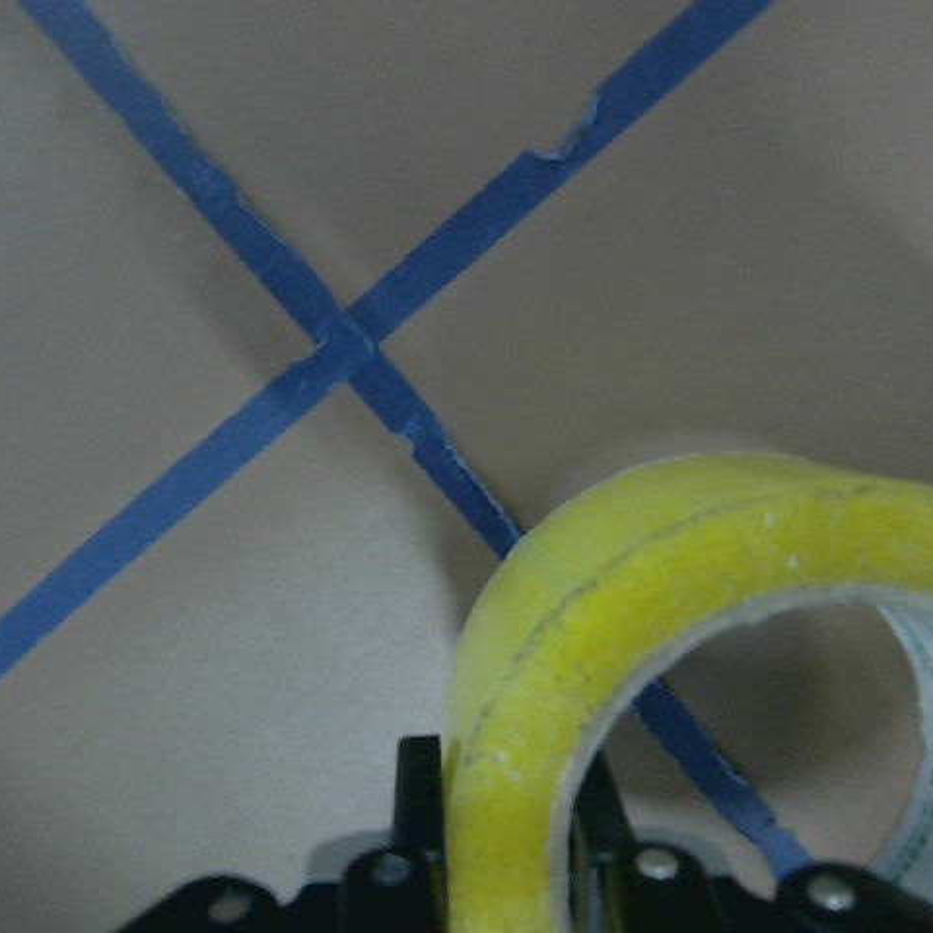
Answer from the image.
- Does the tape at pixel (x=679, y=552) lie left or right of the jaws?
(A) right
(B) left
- (A) right
